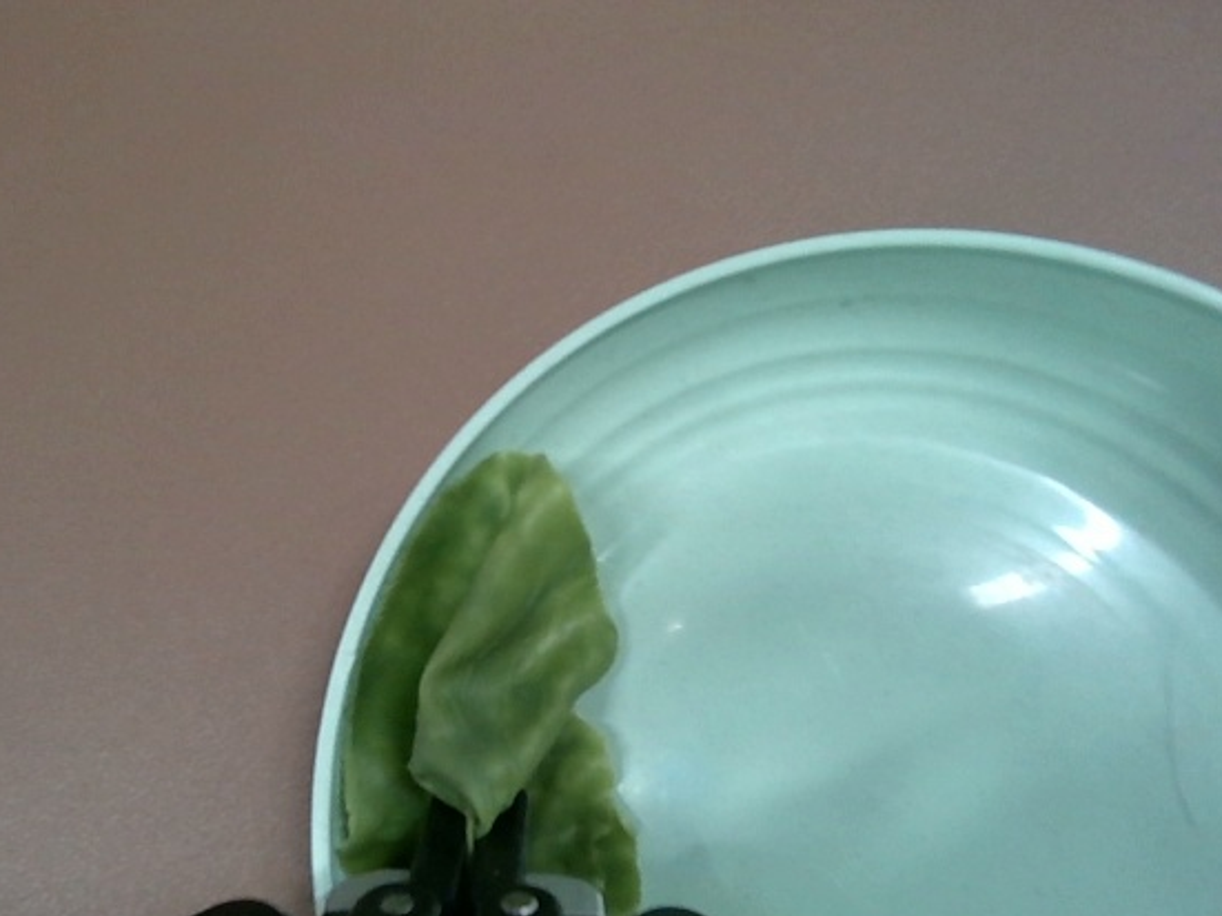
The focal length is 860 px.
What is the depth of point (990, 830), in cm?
16.3
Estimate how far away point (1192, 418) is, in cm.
16.9
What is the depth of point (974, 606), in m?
0.172
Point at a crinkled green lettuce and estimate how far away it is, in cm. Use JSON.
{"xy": [493, 630], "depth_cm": 14.4}
